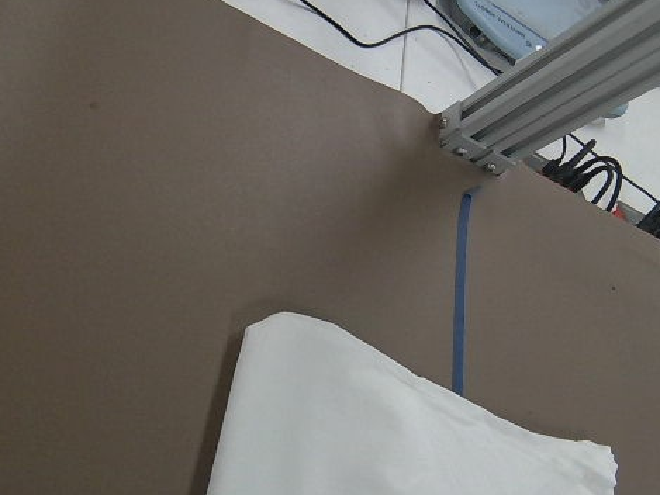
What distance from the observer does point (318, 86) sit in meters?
0.464

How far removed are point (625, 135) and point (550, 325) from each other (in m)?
0.496

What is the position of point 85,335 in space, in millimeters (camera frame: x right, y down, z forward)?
(-121, 43, 322)

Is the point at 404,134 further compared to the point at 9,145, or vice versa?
the point at 404,134

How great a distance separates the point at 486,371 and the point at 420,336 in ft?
0.208

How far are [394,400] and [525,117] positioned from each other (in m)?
0.222

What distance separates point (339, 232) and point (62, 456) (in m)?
0.215

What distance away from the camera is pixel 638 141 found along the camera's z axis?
0.923m

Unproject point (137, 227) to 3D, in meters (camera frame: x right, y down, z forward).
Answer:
(-0.105, -0.011, 0.355)

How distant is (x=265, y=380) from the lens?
367 millimetres

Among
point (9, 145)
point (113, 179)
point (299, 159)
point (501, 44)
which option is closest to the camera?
point (9, 145)

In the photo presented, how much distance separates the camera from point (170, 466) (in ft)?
1.063

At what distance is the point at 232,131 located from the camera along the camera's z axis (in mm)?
411

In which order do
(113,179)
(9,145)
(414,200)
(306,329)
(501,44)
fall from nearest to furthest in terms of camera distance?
(9,145), (113,179), (306,329), (414,200), (501,44)

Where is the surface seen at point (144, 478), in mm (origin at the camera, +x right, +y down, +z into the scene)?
(-90, 113, 315)

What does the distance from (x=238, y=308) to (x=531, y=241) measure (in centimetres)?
28.1

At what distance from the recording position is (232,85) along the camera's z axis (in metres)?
0.423

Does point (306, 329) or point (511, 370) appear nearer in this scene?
point (306, 329)

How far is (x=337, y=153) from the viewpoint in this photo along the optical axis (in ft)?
1.491

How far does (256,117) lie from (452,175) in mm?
171

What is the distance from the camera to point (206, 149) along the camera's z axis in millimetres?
396

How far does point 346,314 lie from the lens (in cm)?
41.5

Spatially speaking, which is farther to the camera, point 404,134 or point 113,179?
point 404,134
